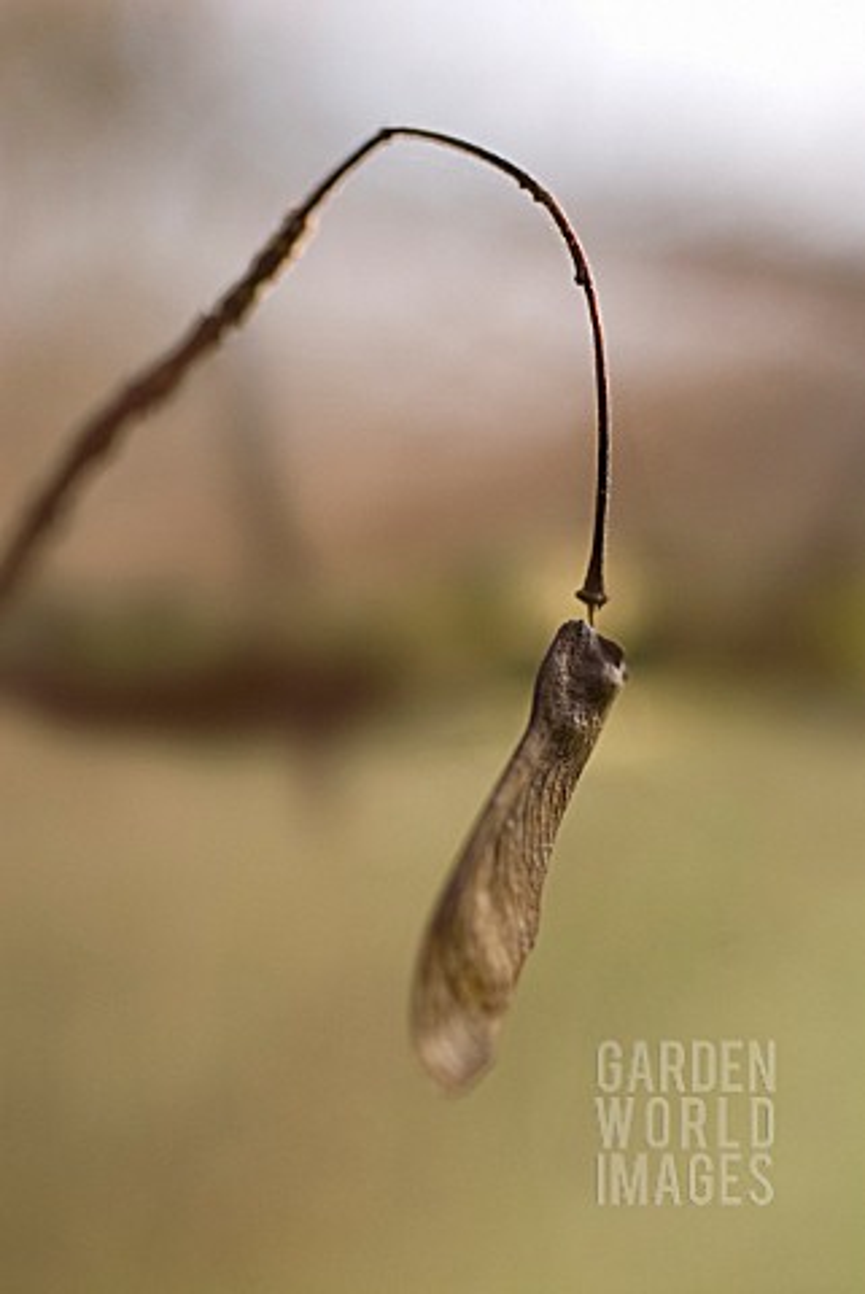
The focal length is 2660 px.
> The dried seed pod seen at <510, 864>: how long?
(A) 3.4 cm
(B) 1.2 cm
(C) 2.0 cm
A
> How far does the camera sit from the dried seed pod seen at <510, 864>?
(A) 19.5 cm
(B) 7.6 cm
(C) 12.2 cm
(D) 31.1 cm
A
